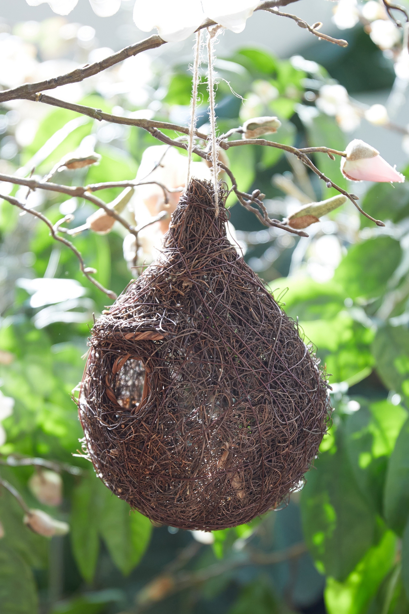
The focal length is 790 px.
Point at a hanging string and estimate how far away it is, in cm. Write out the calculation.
Location: (212, 112)
Edges: (209, 29), (216, 215)
Span in pixels = √((216 - 209)² + (215 - 29)²) = 186 px
Real span ≈ 10.7 cm
Distance from the camera = focal length · real span / span in pixels = 790 · 10.7 / 186 = 45.4 cm
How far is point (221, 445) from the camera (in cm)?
46.0
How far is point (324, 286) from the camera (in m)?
0.75
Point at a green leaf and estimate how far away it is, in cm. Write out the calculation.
Location: (335, 513)
Edges: (336, 425), (341, 581)
Span in pixels = √((341 - 336)² + (581 - 425)²) = 156 px
Real span ≈ 14.2 cm
Distance from the camera = focal length · real span / span in pixels = 790 · 14.2 / 156 = 71.9 cm
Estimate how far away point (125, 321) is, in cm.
46.7
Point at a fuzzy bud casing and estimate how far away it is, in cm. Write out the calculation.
Location: (45, 523)
Edges: (24, 517), (67, 531)
Span in pixels = √((67 - 24)² + (531 - 517)²) = 45 px
Real span ≈ 3.8 cm
Distance from the camera = focal length · real span / span in pixels = 790 · 3.8 / 45 = 66.7 cm
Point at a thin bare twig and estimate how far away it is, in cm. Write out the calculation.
Location: (308, 27)
Edges: (265, 8), (346, 45)
Span in pixels = √((346 - 265)² + (45 - 8)²) = 89 px
Real span ≈ 5.2 cm
Distance from the camera = focal length · real span / span in pixels = 790 · 5.2 / 89 = 46.2 cm
